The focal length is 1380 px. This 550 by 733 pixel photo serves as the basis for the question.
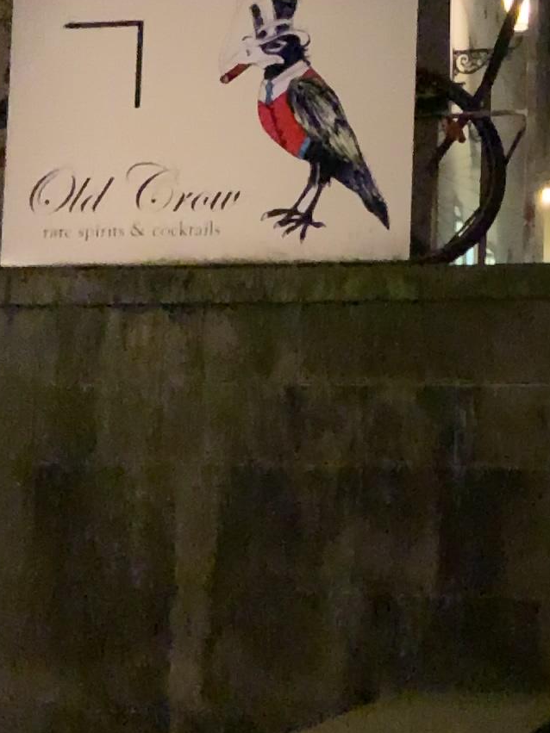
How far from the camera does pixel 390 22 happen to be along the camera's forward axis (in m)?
4.06

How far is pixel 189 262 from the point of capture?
4098 mm

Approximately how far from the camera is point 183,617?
3.94 m

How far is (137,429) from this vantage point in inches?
159

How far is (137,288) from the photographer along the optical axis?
411 cm

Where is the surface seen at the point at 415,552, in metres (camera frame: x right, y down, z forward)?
(0.39, 0.52, 3.80)

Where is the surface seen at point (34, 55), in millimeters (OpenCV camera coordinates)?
(-727, -943, 4335)

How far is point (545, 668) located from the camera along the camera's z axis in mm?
3693

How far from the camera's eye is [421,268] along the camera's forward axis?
396 centimetres

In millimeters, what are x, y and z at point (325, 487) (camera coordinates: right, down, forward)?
(142, 344, 3883)

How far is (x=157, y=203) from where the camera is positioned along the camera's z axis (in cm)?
416

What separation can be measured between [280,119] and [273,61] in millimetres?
180

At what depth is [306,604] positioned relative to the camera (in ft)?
12.6
